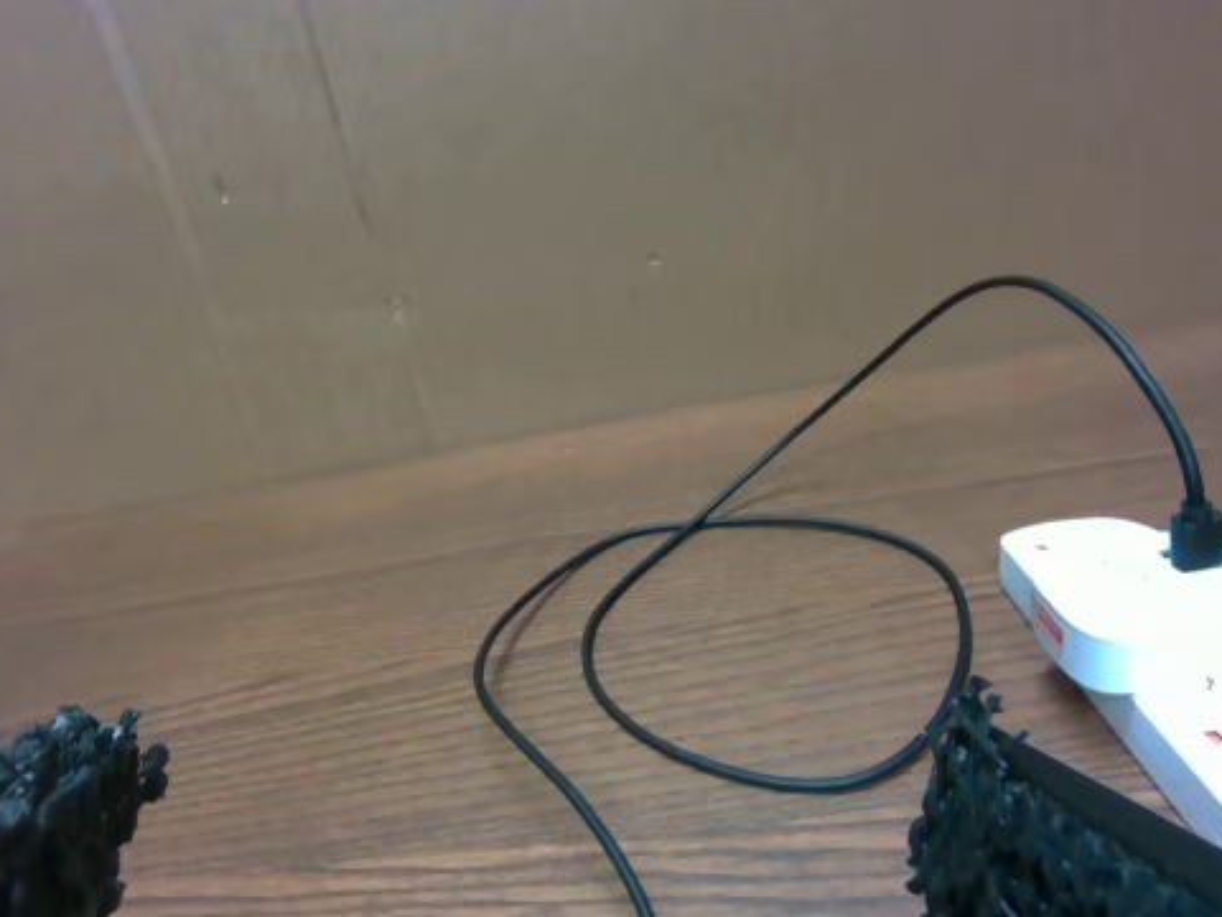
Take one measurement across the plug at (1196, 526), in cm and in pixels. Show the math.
Real span ~ 2.3 cm
Edge pixels: (1196, 503), (1196, 569)
Span in pixels = 569 - 503 = 66 px
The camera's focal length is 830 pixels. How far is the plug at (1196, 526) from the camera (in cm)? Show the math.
Distance from the camera = focal length * real span / span in pixels = 830 * 2.3 / 66 = 28.9 cm
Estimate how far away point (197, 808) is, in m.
0.366
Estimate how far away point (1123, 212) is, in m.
0.548
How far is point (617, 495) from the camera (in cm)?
53.4
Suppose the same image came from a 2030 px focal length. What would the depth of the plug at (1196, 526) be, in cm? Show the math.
Distance from the camera = focal length * real span / span in pixels = 2030 * 2.3 / 66 = 70.7 cm
